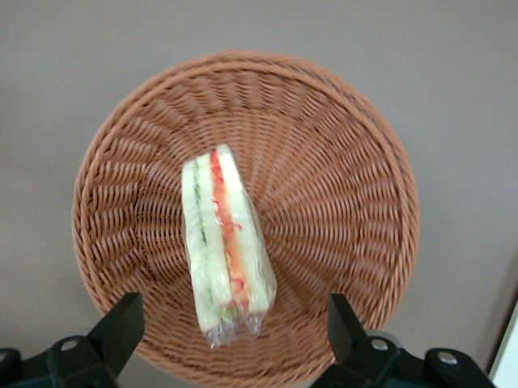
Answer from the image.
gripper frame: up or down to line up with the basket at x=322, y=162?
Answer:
Move up.
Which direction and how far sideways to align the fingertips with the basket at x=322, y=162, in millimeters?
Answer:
Estimate: 71 millimeters right.
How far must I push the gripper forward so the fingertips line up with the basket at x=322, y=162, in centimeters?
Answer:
14.6 centimeters from the fingertips.
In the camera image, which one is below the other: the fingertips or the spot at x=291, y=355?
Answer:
In the camera image, the spot at x=291, y=355 is below the fingertips.
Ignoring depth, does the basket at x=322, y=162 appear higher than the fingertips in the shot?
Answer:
Yes.
